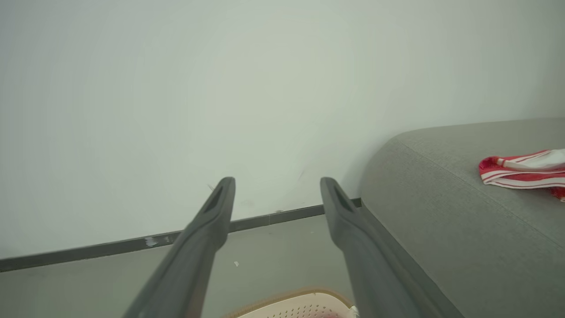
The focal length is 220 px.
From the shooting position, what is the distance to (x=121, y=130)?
448 mm

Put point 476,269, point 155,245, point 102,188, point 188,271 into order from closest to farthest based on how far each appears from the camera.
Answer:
1. point 188,271
2. point 476,269
3. point 102,188
4. point 155,245

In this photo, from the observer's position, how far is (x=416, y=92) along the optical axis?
60.6cm

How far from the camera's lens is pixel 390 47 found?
0.514 meters

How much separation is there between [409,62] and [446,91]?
0.615ft

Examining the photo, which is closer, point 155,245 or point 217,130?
point 217,130

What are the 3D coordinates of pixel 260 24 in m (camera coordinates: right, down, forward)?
(-0.043, -0.254, 0.420)

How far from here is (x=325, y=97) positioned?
0.541 meters

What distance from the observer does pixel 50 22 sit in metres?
0.330

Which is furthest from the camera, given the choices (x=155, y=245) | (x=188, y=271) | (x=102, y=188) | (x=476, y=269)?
(x=155, y=245)

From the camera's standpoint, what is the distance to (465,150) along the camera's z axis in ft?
1.531

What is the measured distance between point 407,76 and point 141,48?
62.0 centimetres

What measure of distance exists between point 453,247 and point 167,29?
0.682 m

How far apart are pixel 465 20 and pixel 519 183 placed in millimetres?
431

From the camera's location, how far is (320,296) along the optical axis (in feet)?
1.285

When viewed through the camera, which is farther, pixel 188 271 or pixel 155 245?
pixel 155 245

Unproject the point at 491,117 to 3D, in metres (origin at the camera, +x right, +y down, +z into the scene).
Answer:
(0.761, -0.131, 0.753)

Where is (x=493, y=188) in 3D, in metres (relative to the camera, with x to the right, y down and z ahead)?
(0.383, 0.065, 0.376)

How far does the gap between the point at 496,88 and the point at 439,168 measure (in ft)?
1.653

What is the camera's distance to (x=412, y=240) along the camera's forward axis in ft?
1.649

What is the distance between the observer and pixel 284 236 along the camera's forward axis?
2.238ft

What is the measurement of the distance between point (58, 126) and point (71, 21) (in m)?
0.202

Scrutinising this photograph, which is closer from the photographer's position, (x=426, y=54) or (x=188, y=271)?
(x=188, y=271)
